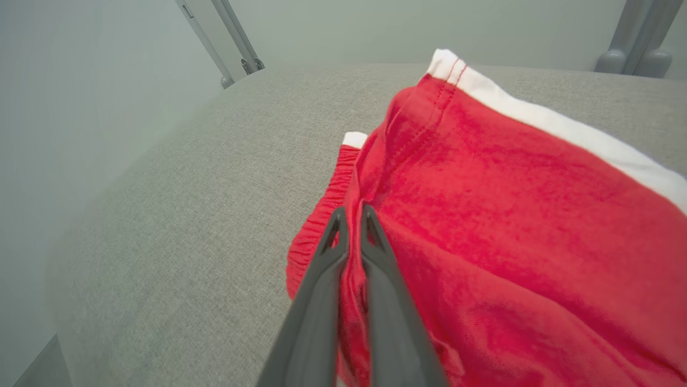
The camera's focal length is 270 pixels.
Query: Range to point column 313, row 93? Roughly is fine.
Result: Approximately 33 cm.
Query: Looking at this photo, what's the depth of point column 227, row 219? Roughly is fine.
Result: Somewhere near 23 cm.
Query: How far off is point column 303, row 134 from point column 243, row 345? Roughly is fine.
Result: approx 19 cm
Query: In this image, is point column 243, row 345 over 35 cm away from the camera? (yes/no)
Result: no
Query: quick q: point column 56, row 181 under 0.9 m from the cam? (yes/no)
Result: yes
